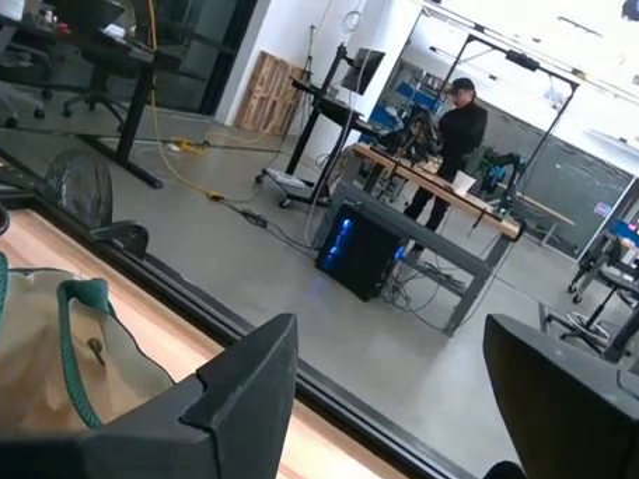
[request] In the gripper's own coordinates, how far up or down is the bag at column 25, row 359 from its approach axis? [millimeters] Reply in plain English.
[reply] The up/down offset of the bag at column 25, row 359 from the tool axis, in the gripper frame, is 109 mm down.
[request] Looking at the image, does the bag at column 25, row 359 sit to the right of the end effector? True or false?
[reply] False
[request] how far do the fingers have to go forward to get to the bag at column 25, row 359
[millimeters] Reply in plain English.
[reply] The remaining forward travel before the fingers are even with the bag at column 25, row 359 is 147 mm.
